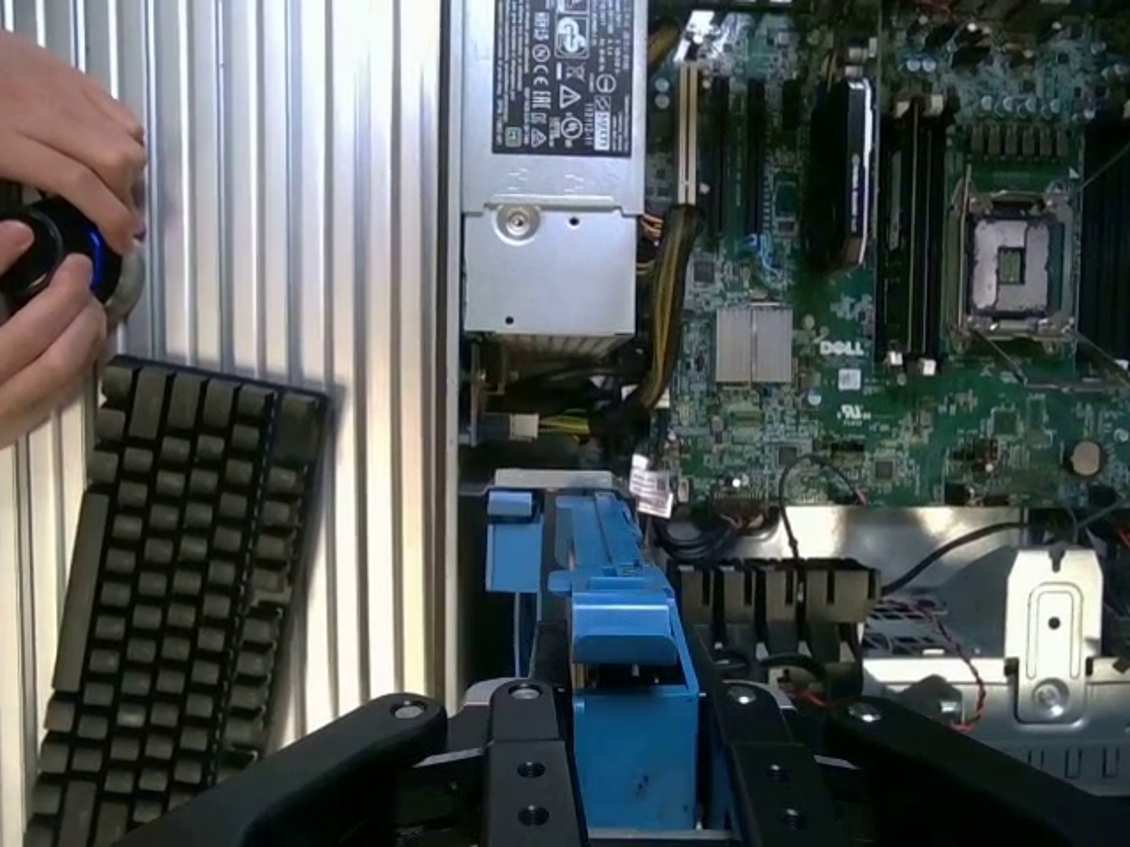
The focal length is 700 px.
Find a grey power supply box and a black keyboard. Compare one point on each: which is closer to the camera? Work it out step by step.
Grey power supply box: at (555, 69), depth ~ 24.9 cm
Black keyboard: at (202, 466), depth ~ 38.8 cm
Comparison: 24.9 < 38.8
Closer: grey power supply box
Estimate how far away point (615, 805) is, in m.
0.112
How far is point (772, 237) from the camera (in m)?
0.405
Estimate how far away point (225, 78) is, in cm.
41.2
